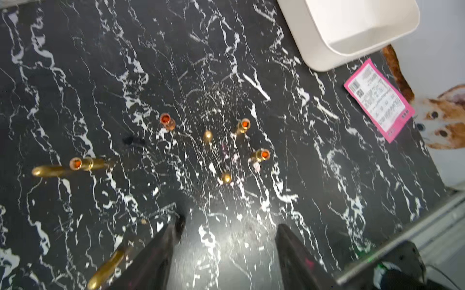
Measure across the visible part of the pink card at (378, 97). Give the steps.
Real size ≈ 17.2 cm
Edge pixels: (356, 71), (402, 127)
Size in the image = √((402 - 356)² + (127 - 71)²) = 72 px
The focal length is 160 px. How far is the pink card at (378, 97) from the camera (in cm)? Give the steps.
Distance = focal length × real size / size in the image = 160 × 17.2 / 72 = 38.2 cm
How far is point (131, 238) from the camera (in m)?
0.289
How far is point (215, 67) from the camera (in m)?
0.348
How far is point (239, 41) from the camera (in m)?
0.363
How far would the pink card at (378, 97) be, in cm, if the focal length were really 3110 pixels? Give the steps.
Distance = focal length × real size / size in the image = 3110 × 17.2 / 72 = 742.9 cm
